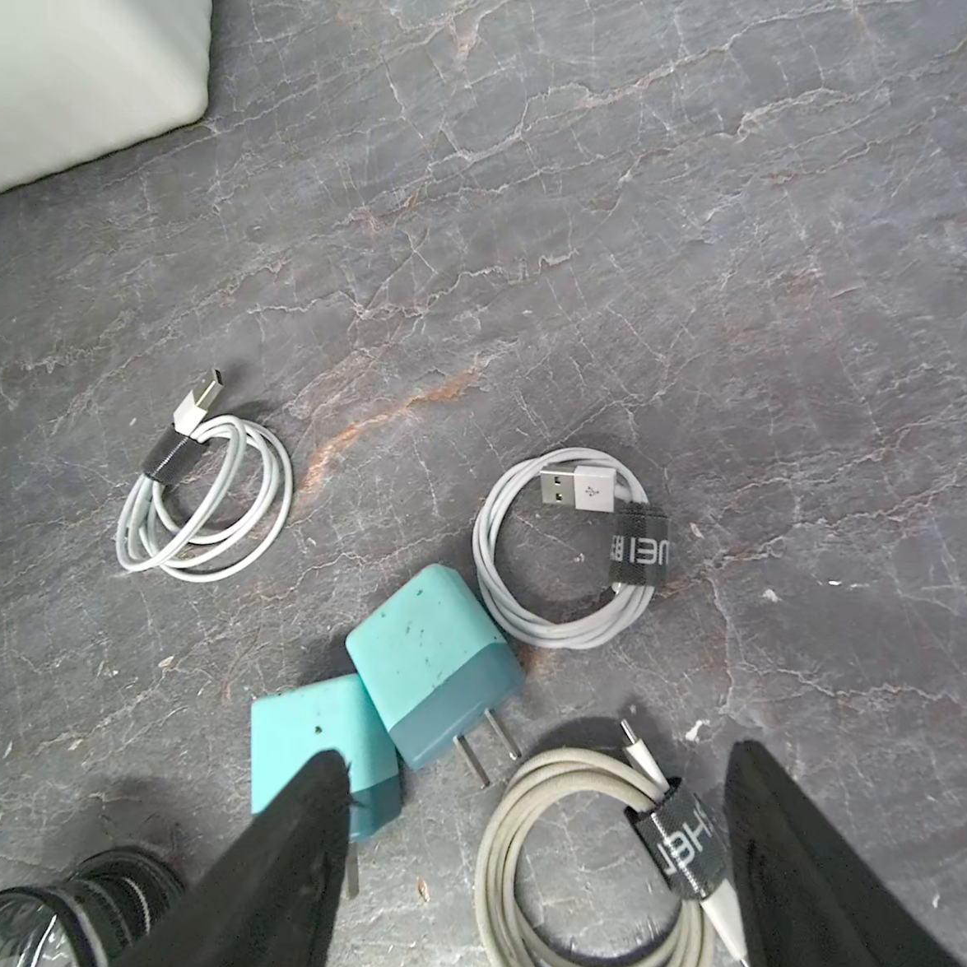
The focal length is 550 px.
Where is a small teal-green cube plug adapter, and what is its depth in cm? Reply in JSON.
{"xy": [430, 653], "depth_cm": 17.3}
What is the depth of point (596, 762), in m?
0.169
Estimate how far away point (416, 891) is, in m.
0.182
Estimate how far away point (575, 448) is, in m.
0.206
